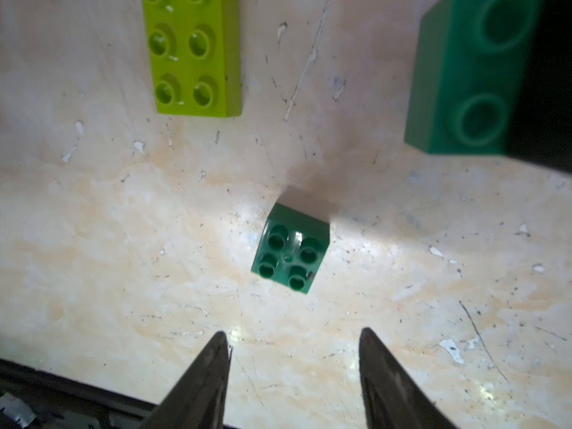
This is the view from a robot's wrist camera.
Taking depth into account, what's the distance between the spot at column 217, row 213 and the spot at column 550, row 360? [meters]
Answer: 0.206 m
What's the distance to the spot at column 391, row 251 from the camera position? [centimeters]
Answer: 12.9 cm
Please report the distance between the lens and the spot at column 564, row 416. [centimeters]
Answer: 14.8 cm
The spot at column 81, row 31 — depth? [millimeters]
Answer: 115 mm
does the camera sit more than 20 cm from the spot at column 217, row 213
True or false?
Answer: false
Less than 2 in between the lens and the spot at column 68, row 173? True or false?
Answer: false
